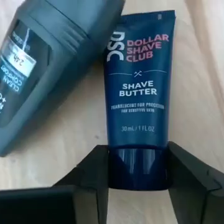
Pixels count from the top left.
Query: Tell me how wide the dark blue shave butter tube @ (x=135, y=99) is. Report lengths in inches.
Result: about 1.3 inches
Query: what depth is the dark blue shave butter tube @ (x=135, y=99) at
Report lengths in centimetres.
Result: about 10.0 centimetres
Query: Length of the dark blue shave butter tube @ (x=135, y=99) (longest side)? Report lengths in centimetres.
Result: about 9.1 centimetres
